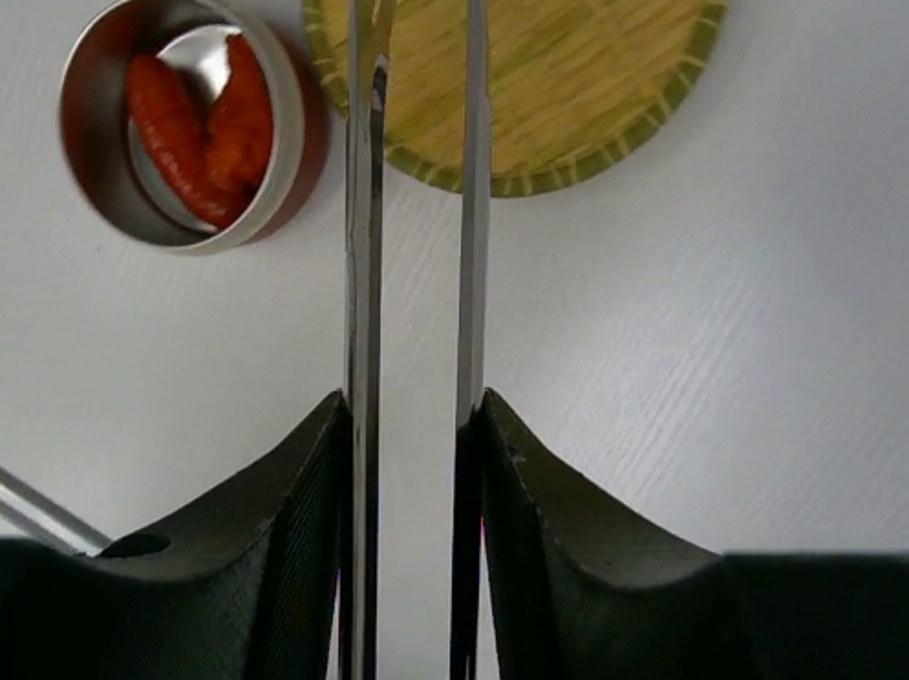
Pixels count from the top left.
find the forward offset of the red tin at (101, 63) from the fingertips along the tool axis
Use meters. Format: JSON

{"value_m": 0.215}

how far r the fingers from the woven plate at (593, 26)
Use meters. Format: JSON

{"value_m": 0.218}

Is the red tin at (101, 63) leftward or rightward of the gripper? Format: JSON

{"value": "left"}

